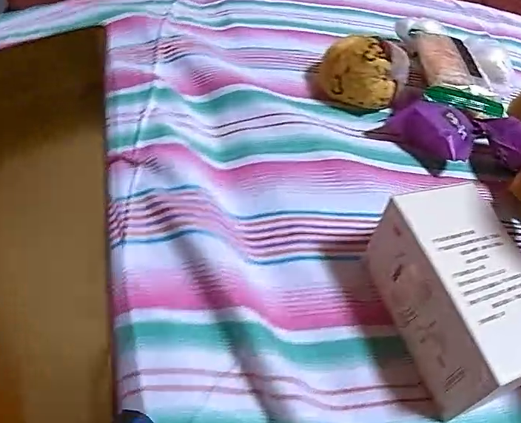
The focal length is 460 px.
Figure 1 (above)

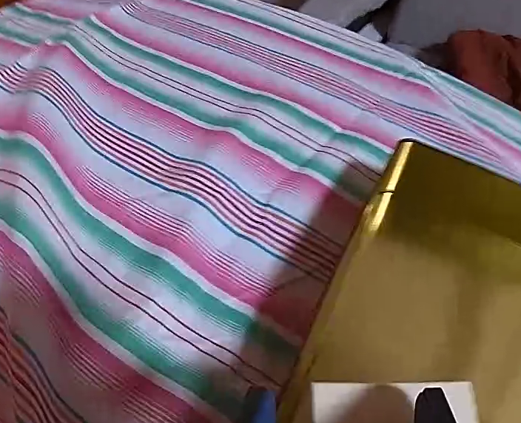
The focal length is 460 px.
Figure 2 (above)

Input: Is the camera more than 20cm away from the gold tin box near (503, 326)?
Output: Yes
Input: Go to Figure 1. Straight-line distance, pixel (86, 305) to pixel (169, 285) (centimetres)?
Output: Around 4.5cm
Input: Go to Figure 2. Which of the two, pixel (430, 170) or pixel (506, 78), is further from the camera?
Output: Pixel (506, 78)
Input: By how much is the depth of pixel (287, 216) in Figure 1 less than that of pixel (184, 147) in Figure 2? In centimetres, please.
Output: 8.6cm
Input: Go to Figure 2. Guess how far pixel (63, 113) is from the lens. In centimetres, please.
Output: Around 34.2cm
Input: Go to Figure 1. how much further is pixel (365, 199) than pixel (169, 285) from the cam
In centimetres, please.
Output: Around 4.6cm
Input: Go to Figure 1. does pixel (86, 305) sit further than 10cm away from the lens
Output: Yes
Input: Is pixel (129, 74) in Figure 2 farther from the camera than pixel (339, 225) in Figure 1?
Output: Yes
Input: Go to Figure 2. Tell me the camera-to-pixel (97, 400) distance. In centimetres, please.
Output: Around 21.0cm
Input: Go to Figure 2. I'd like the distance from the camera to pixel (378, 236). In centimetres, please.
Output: Around 29.6cm
